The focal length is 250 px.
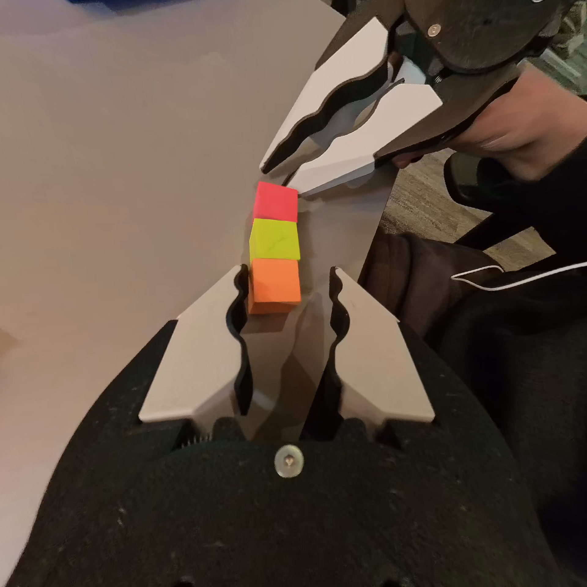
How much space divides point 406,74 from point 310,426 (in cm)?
21.5

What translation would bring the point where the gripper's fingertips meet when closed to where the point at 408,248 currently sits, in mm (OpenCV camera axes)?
(125, -35, 115)

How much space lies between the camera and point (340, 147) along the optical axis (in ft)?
0.476

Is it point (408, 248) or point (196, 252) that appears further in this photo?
point (408, 248)

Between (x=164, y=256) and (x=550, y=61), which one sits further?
(x=550, y=61)

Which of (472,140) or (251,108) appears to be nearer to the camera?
(472,140)

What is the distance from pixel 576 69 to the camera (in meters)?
2.481

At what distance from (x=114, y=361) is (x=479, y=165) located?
0.370 meters

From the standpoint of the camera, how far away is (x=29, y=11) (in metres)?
0.172

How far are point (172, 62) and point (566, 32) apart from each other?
4.416 metres

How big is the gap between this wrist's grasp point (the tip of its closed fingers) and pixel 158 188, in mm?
102

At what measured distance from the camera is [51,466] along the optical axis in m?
0.104

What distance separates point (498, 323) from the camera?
0.546 feet

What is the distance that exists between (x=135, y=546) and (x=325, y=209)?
0.194 metres

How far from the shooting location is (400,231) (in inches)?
45.00

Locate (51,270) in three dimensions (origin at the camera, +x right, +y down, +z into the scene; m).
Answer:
(-0.124, -0.012, 0.127)

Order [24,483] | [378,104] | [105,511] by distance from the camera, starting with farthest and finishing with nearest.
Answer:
1. [378,104]
2. [24,483]
3. [105,511]

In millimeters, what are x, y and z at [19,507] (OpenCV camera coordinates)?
(-108, 84, 97)

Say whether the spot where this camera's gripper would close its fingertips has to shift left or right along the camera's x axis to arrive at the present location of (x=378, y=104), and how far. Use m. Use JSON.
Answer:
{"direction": "right", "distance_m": 0.048}

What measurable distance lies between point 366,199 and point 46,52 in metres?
0.246

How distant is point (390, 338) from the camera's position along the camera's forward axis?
85 millimetres

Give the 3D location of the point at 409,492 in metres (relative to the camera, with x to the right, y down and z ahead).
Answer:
(0.022, 0.037, 0.046)

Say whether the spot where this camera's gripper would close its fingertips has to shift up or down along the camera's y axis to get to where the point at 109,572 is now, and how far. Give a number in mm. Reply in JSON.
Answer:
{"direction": "down", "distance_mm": 57}

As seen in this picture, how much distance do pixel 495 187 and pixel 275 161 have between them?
0.753 feet

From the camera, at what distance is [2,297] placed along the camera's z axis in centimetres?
11.7

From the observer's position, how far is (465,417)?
0.204 ft

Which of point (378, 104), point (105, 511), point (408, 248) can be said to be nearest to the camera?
point (105, 511)
